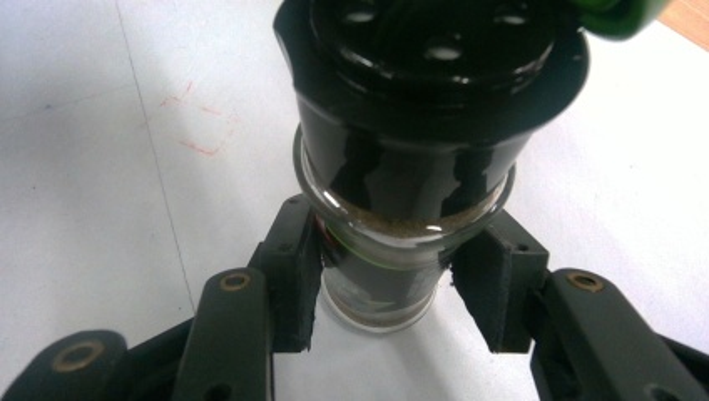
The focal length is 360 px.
The surface at (601, 346) further away than the surface at (62, 328)? Return JSON.
Answer: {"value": false}
does the camera sit more than 2 cm from the spice jar located at (385, 251)
Return JSON.
Answer: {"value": true}
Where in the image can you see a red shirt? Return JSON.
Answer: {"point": null}
what depth is the surface at (554, 216) at
Measure in cm. Return JSON.
Answer: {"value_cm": 15.0}
